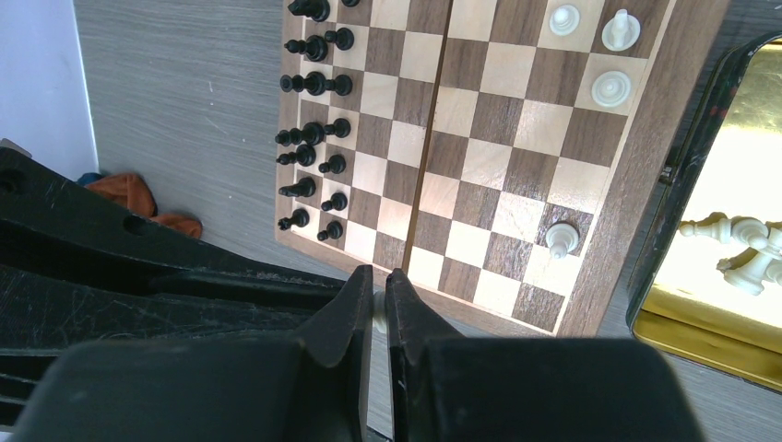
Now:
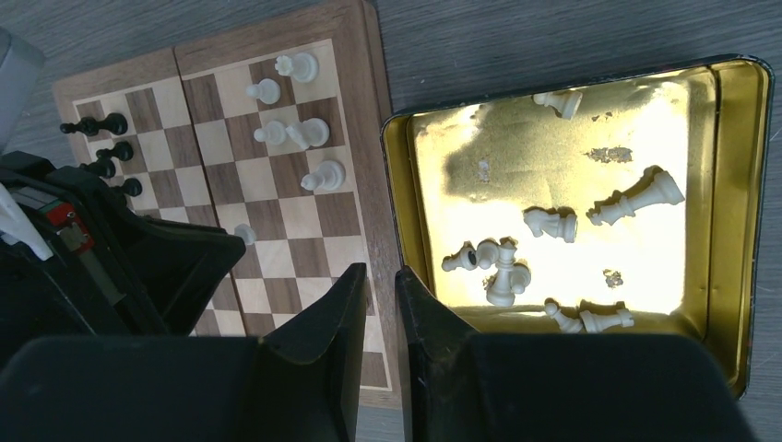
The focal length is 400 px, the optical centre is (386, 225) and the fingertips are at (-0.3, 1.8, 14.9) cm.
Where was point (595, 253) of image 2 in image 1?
out of view
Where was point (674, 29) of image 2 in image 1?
out of view
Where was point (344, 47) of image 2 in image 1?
out of view
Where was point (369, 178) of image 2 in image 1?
[658, 106]
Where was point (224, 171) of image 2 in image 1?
[469, 50]
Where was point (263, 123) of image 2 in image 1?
[550, 5]
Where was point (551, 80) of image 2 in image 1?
out of view
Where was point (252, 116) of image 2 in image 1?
out of view
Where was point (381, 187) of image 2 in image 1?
[669, 120]
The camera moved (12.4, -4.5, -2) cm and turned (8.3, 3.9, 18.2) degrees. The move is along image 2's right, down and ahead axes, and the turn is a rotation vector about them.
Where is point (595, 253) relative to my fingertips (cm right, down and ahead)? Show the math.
Match in image 1: out of view, so can't triangulate
Depth ≈ 24.7 cm
Right of the camera = (x - centre x) · depth / focal length = (595 - 386) · 24.7 / 400 = 12.9 cm
Down from the camera = (y - centre y) · depth / focal length = (253 - 225) · 24.7 / 400 = 1.7 cm
Offset = (right, down, depth) - fingertips = (12.9, 1.7, 24.7) - (-0.3, 1.8, 14.9) = (13.2, -0.1, 9.8) cm
Is that point where the fingertips would close? no
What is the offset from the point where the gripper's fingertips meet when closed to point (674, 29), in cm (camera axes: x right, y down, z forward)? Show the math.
Match in image 1: out of view, so can't triangulate
Depth ≈ 20.4 cm
Right of the camera ≈ 14.9 cm
Down from the camera ≈ -10.2 cm
Offset = (right, down, depth) - fingertips = (14.9, -10.2, 20.4) - (-0.3, 1.8, 14.9) = (15.2, -12.0, 5.5) cm
Is that point where the fingertips would close? no
